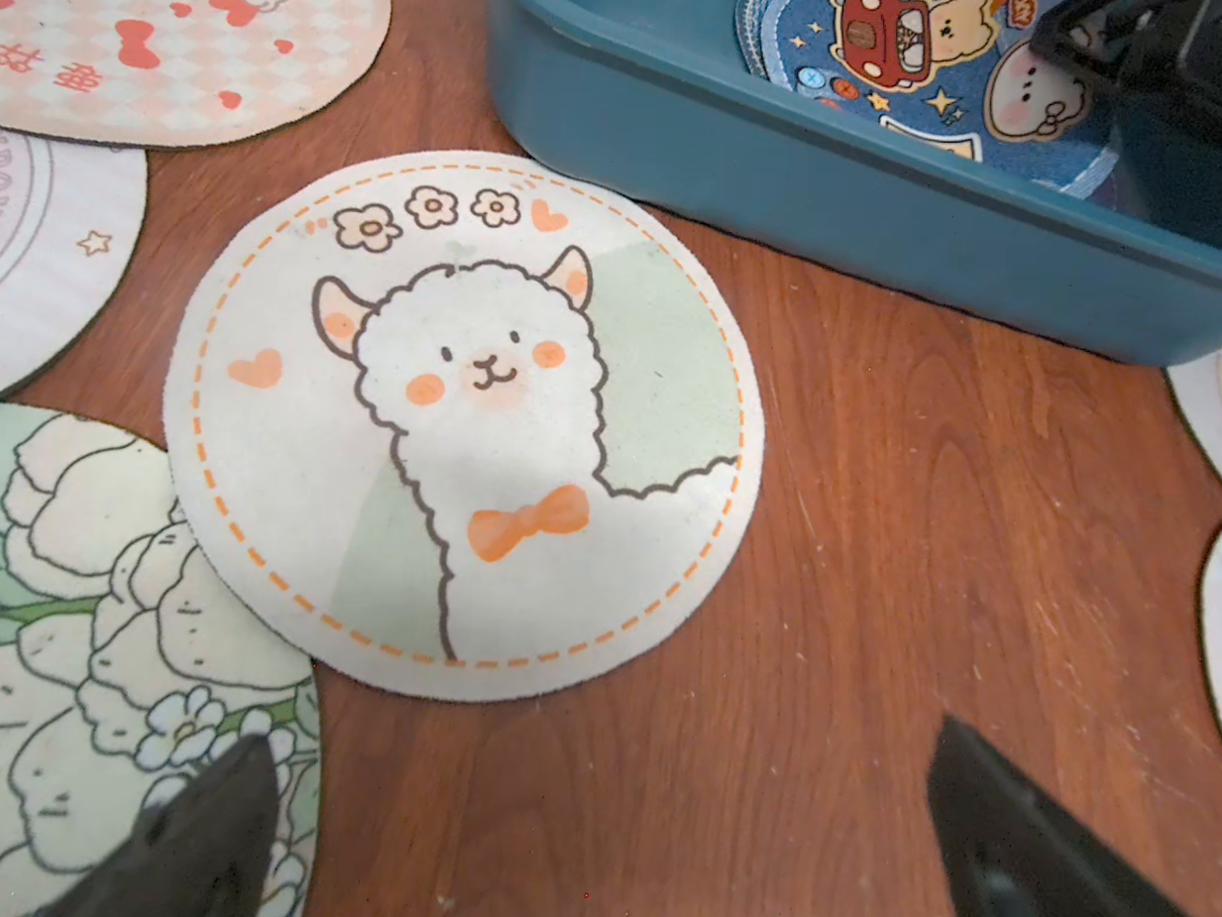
(1) What would you say the width of the alpaca coaster @ 462,410 is?
(A) 17.1 centimetres
(B) 35.9 centimetres
Solution: A
(2) Give me the depth of the alpaca coaster @ 462,410.
(A) 95.1 centimetres
(B) 43.3 centimetres
(C) 208.8 centimetres
(D) 19.7 centimetres
Solution: D
